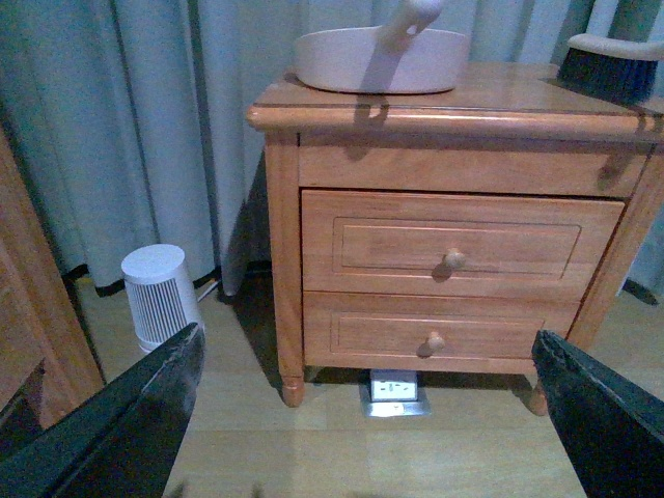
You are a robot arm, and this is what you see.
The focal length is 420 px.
deeper of the point at (161,29) and the dustpan @ (332,63)	The point at (161,29)
deeper of the point at (100,170) and the point at (132,18)	The point at (100,170)
deeper of the point at (460,310) and the point at (542,199)	The point at (460,310)
Distance (the dustpan @ (332,63), the point at (361,299))	29.1cm
3D distance between the point at (542,199) and the point at (161,29)	63.1cm
spatial distance the point at (100,170) to the point at (651,109)	83.9cm
camera depth of the point at (361,299)	55.6cm
